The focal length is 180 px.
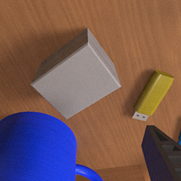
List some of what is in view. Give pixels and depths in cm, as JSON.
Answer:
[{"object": "mug", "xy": [30, 151], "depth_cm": 13.8}, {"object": "block", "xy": [76, 75], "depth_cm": 11.5}, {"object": "plug", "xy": [152, 94], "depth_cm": 15.7}]

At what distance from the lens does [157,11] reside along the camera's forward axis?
133 mm

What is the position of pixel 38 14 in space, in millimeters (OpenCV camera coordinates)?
(-37, -54, 132)

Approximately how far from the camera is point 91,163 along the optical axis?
0.218 meters

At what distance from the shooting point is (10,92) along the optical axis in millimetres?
165

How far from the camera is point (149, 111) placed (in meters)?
0.167

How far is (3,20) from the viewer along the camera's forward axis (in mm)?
134

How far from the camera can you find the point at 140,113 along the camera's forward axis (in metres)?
0.168

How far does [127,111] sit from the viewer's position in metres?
0.180

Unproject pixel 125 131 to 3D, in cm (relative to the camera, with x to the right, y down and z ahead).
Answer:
(3.6, 4.2, 19.2)

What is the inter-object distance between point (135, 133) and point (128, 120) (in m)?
0.021

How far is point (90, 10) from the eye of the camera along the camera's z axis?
13.2 centimetres
